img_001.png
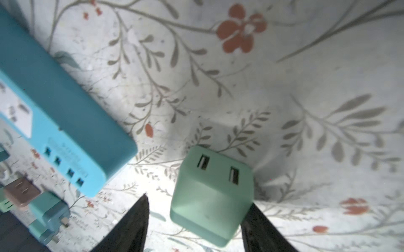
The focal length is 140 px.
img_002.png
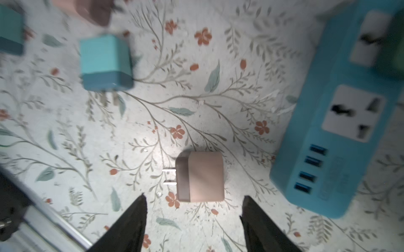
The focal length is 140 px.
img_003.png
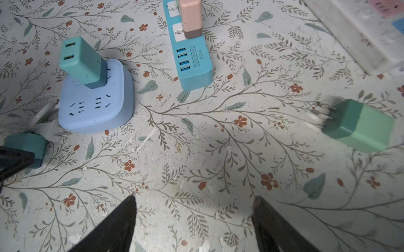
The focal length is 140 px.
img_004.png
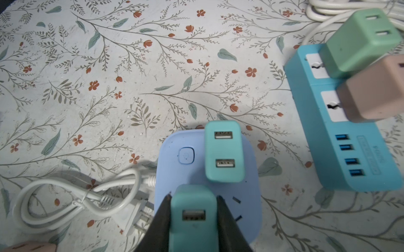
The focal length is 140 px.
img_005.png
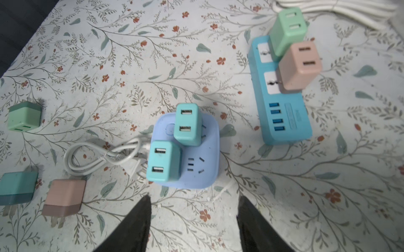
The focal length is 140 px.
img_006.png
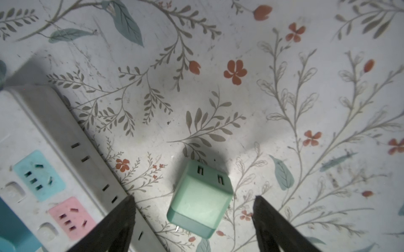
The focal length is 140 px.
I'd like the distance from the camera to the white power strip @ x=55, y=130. 10.8 centimeters
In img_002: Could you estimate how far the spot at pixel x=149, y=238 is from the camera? 17.1 centimeters
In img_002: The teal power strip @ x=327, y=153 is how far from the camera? 11.0 centimeters
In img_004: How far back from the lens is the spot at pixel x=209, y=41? 23.0 centimeters
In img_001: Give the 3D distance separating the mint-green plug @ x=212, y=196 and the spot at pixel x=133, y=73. 8.2 centimeters
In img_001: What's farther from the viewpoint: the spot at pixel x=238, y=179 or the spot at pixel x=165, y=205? the spot at pixel x=165, y=205
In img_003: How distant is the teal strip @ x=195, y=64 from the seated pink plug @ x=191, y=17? 5.3 centimeters
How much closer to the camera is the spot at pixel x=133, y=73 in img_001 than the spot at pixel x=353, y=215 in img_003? 6.1 centimeters
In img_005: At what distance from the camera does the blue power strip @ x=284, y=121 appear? 18.2 centimeters
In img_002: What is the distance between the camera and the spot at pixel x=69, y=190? 18.1 centimeters
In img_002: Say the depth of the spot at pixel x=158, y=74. 15.4 centimeters
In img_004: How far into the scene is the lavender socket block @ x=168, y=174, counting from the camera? 13.4 centimeters
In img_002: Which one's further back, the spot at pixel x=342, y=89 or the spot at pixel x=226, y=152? the spot at pixel x=226, y=152
